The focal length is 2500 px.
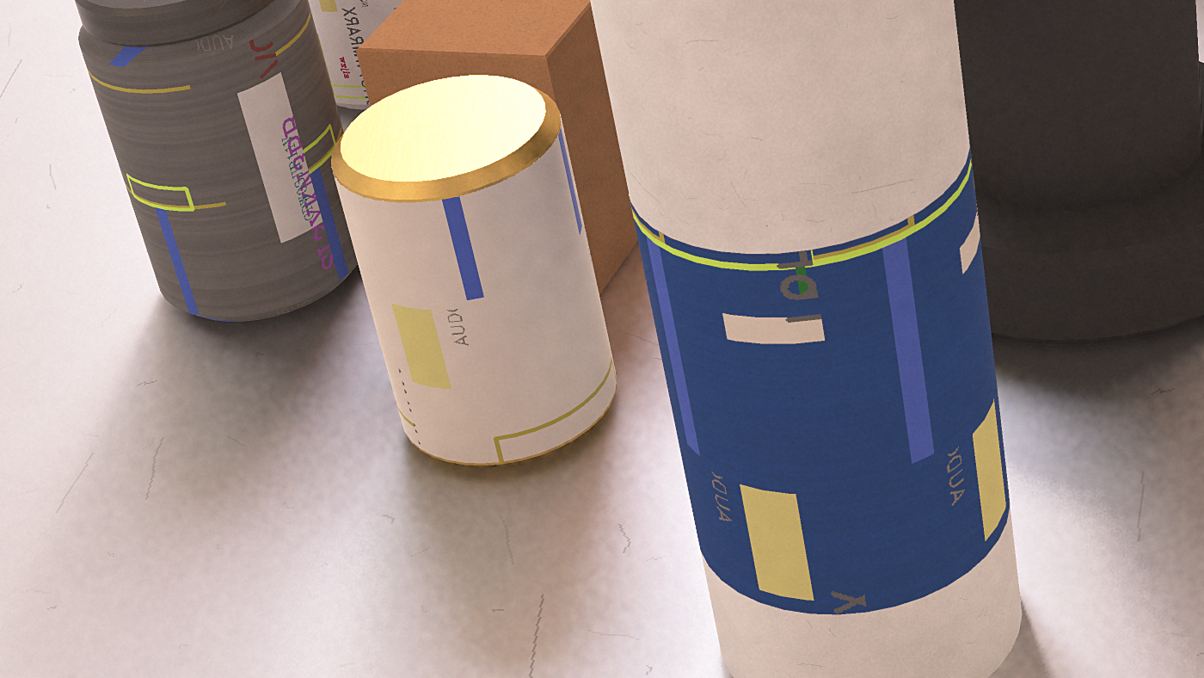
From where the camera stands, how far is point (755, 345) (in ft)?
2.040

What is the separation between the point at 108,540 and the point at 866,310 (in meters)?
0.318

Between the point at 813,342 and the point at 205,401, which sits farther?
the point at 205,401

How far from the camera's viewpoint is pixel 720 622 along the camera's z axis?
2.310 ft

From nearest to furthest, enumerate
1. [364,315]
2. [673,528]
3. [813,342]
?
[813,342] < [673,528] < [364,315]

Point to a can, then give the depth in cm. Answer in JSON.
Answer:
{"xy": [477, 268], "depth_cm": 77.1}

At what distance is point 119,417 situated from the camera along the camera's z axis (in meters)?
0.884

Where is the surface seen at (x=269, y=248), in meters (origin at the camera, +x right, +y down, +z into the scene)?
(-0.120, -0.033, 0.901)

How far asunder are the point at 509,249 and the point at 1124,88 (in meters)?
0.203

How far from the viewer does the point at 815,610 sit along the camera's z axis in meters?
0.667

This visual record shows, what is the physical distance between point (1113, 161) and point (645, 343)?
0.560 ft

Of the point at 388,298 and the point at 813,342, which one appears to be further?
the point at 388,298

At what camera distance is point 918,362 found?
628mm

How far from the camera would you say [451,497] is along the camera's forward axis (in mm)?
809

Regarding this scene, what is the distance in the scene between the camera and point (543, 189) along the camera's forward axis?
77.2 centimetres

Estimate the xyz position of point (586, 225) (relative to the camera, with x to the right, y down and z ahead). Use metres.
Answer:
(-0.005, -0.040, 0.879)

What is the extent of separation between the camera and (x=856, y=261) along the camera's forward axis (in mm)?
606

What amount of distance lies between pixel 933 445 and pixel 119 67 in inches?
14.03
